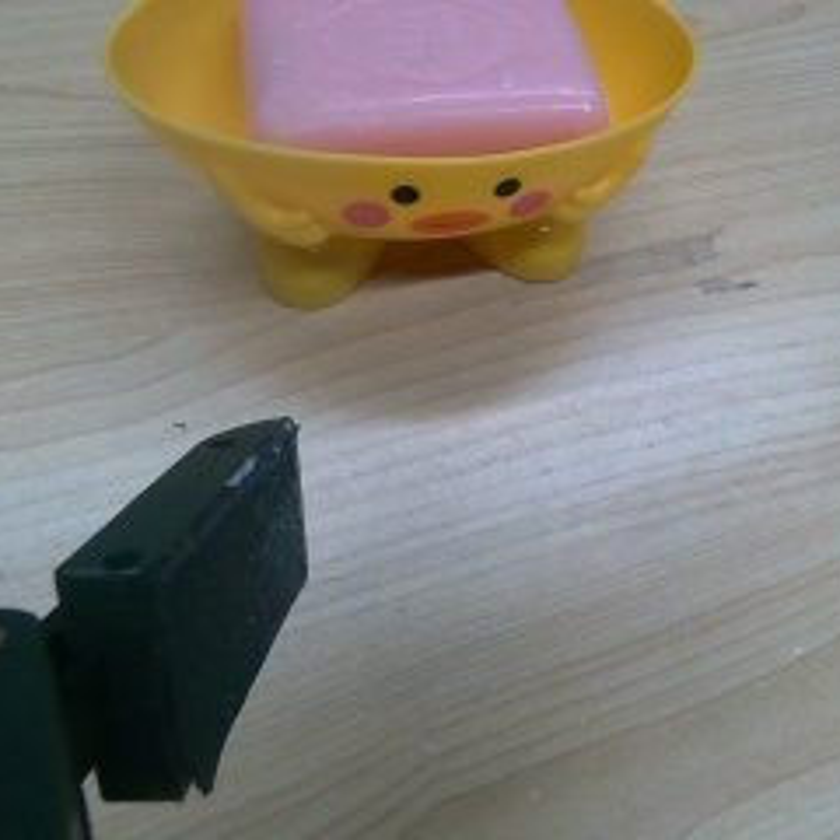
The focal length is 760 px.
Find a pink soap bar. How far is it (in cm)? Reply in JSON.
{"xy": [379, 78], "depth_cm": 15.7}
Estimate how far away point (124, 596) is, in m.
0.065
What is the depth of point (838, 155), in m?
0.252
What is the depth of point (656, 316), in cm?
20.9
